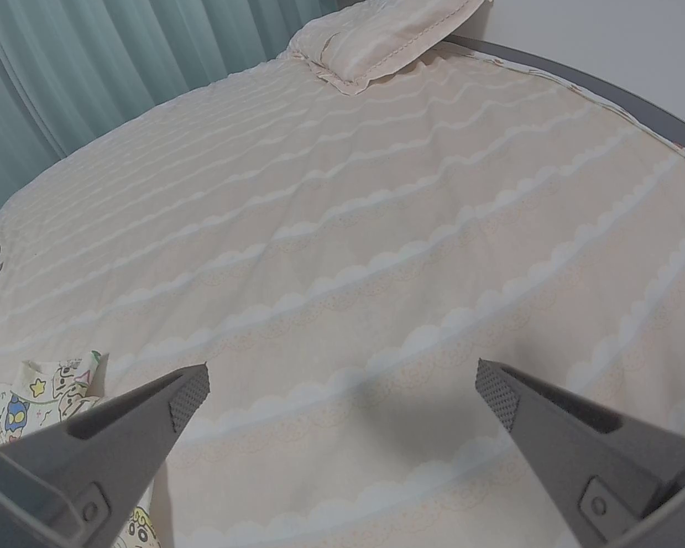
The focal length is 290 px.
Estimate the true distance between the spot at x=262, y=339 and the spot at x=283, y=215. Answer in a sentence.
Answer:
Taking depth into account, the spot at x=262, y=339 and the spot at x=283, y=215 are 0.139 m apart.
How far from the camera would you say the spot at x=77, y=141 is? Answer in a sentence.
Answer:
The spot at x=77, y=141 lies at roughly 1.044 m from the camera.
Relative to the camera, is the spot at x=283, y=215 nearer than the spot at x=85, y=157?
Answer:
Yep
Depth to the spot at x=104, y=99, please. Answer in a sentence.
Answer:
The depth of the spot at x=104, y=99 is 0.964 m.
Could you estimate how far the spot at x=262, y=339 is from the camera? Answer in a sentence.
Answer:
The image puts the spot at x=262, y=339 at a depth of 0.219 m.
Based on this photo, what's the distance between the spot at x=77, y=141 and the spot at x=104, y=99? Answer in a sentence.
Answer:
Taking depth into account, the spot at x=77, y=141 and the spot at x=104, y=99 are 0.292 m apart.
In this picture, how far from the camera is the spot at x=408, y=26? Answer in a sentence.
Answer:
The spot at x=408, y=26 has a depth from the camera of 0.449 m.
